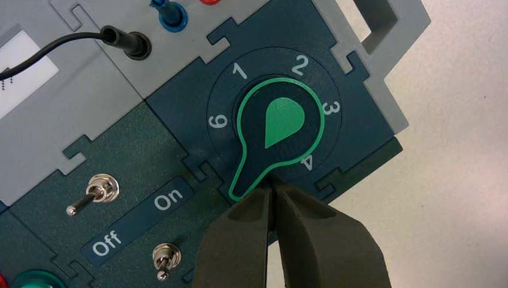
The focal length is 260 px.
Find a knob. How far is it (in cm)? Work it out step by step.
Location: (280, 123)
Opposite edges: (243, 98), (285, 165)
Size in the image = √((285 - 243)² + (165 - 98)²) = 79 px
True size ≈ 3.8 cm
Depth = focal length × true size / size in the image = 260 × 3.8 / 79 = 12.5 cm
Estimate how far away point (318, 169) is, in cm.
14.8
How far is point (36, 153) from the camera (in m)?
0.14
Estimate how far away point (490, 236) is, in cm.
26.6
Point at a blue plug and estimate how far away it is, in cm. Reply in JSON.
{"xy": [170, 14], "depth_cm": 11.8}
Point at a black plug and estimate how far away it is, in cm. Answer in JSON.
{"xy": [129, 42], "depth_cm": 11.2}
